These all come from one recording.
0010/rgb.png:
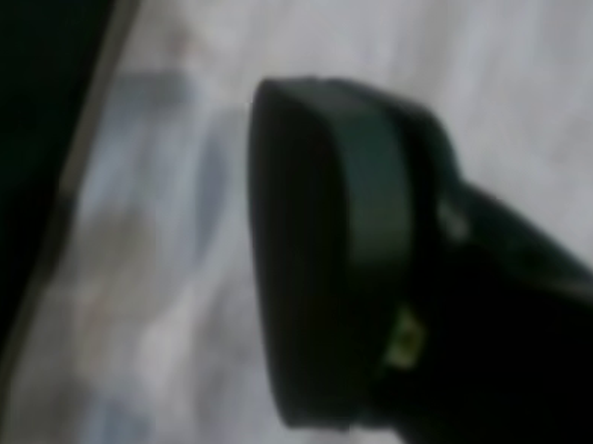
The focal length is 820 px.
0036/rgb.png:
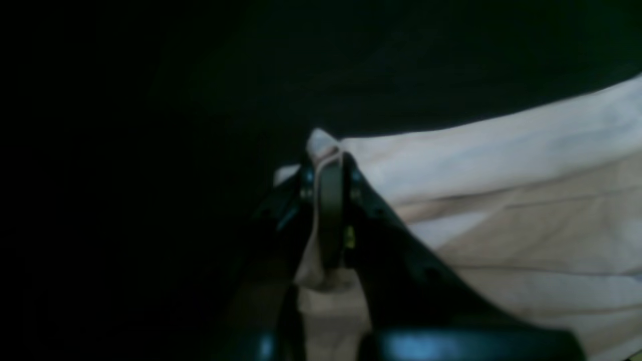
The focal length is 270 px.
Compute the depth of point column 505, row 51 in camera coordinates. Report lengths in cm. 19.1
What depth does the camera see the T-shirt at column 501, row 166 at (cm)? 18.0
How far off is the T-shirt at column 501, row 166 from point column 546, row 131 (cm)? 4.6
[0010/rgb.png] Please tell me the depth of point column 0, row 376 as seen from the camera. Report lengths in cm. 13.3
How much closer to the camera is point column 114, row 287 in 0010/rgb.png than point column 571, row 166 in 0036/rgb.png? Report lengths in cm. 4.6
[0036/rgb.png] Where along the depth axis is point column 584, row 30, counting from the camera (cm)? 18.5
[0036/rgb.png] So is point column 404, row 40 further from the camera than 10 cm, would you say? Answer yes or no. Yes.
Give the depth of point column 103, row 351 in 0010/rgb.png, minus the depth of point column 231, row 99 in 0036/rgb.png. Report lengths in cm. -7.1
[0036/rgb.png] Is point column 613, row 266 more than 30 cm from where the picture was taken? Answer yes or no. No.
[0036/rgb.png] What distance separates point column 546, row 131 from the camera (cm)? 18.9
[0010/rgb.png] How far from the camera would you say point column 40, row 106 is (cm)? 12.6
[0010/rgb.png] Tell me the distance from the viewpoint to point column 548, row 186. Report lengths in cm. 17.6
